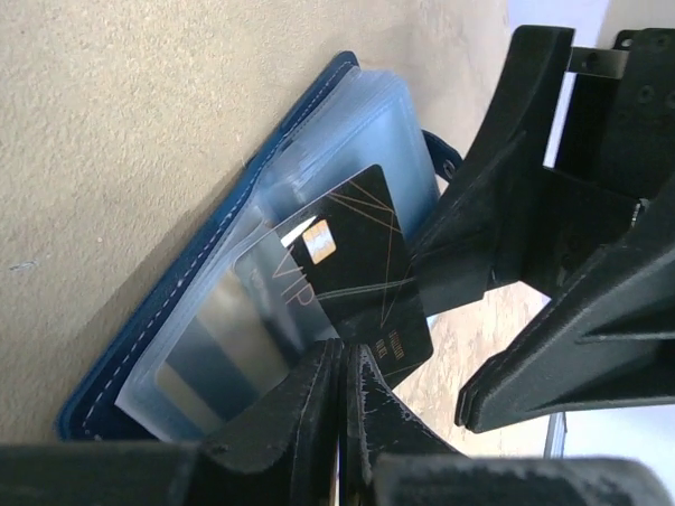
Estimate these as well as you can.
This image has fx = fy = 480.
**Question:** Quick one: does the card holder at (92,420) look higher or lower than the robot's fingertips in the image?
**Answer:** Lower.

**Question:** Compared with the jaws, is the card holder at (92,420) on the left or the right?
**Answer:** Left.

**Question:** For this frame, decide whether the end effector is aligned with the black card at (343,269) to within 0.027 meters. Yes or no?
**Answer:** Yes.

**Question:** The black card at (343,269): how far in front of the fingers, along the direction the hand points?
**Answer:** 19 millimeters.

